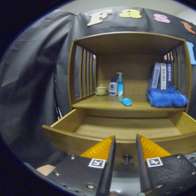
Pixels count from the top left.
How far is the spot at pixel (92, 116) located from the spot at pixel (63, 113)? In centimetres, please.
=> Best guess: 46.7 cm.
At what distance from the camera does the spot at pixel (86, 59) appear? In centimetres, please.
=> 53.3 cm or so.
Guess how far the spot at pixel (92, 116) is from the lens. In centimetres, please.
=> Roughly 56.9 cm from the viewpoint.
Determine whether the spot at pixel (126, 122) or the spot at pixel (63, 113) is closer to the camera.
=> The nearer one is the spot at pixel (126, 122).
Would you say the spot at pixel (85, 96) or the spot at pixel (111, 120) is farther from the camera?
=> The spot at pixel (85, 96), it's more distant.
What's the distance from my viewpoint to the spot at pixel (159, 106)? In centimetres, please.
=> Approximately 29.7 cm.
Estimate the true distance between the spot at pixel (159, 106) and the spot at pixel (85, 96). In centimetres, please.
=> 42.7 cm or so.
